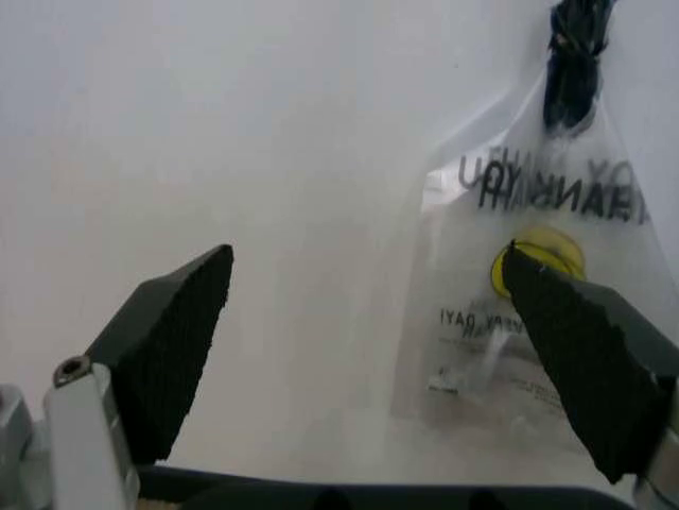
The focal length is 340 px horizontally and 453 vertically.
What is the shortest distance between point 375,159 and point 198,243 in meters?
0.255

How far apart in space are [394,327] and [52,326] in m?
0.508

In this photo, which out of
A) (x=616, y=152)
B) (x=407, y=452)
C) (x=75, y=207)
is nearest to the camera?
(x=616, y=152)

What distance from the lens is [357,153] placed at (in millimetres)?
447

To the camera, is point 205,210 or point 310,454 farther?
point 310,454

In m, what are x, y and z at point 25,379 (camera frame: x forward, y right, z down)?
(0.530, -0.486, 0.144)

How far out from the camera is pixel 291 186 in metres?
0.457

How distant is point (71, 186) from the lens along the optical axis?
462 mm

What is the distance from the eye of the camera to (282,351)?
0.511m

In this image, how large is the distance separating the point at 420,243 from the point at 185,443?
436 mm

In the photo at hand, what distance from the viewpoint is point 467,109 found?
1.424 ft

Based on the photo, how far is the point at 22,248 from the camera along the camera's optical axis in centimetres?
48.3

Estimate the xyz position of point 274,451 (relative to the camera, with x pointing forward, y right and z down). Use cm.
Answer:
(55.0, -10.4, 23.3)

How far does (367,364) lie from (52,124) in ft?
1.606

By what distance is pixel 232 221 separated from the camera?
469mm

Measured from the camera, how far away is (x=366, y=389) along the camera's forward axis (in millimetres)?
523

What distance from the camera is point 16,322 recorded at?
1.669 ft

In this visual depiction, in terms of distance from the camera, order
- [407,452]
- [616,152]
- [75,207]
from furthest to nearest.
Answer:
1. [407,452]
2. [75,207]
3. [616,152]

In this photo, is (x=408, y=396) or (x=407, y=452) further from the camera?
(x=407, y=452)

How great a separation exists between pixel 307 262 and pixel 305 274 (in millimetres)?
13

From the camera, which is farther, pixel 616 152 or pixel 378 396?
pixel 378 396

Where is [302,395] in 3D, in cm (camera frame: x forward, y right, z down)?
(52.7, -5.5, 15.9)

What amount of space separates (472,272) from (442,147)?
12.5 cm
